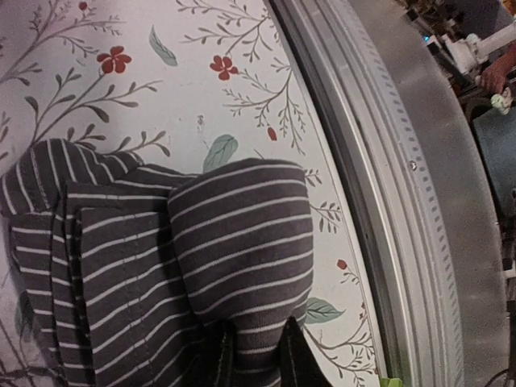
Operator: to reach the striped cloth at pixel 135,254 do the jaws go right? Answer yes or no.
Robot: No
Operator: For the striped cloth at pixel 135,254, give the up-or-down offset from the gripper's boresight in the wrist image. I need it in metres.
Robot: 0.033 meters up
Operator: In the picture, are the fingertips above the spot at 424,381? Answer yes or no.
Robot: Yes
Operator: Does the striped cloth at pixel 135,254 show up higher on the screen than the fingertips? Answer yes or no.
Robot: Yes
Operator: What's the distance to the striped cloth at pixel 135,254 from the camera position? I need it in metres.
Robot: Roughly 0.082 meters
